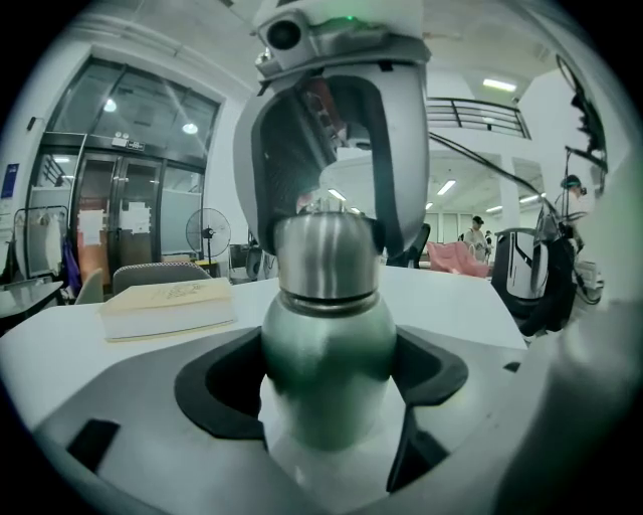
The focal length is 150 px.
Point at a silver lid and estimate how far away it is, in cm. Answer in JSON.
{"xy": [327, 252], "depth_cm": 5.9}
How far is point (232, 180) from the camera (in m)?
2.826
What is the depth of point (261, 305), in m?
0.268
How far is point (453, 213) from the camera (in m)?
3.701
